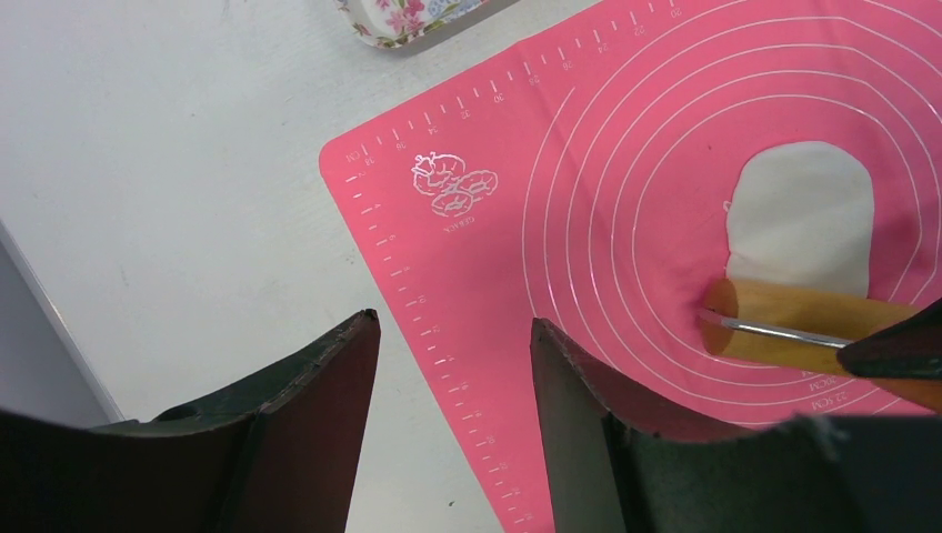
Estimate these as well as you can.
Q: Which side of the dough is its far side from the gripper, left or right, as the camera sees it? Format: JSON
A: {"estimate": "right"}
Q: When listing objects in order starting from the image's right edge, does the dough come after or before the gripper? Format: JSON
A: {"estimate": "before"}
